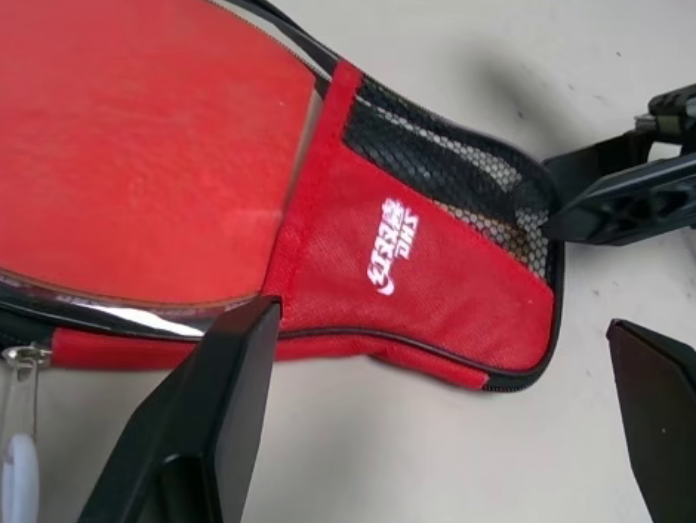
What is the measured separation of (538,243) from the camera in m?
0.276

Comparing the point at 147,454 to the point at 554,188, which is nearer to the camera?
the point at 147,454

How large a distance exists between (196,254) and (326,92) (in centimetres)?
10.1

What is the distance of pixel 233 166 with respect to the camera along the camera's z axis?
8.67 inches

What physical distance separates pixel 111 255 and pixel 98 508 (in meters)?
0.128

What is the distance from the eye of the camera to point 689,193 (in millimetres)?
242

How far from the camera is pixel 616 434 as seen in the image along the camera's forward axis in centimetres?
24.8

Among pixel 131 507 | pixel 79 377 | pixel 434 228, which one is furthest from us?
pixel 434 228

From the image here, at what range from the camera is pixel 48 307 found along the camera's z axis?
0.171 metres

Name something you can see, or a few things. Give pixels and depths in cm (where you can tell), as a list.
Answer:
- small white logo [402, 228]: 23.6 cm
- ping-pong paddle [86, 120]

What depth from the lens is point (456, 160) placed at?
0.276 meters

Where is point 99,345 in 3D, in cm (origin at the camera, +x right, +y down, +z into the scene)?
(-7.1, 2.5, 17.4)

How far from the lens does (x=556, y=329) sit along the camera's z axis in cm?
25.8

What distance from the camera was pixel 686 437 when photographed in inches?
3.46

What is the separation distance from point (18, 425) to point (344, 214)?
126 millimetres

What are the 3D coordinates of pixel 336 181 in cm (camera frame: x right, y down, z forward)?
(-0.4, -3.1, 23.4)

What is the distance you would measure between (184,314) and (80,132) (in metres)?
0.071

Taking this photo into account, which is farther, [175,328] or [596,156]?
[596,156]
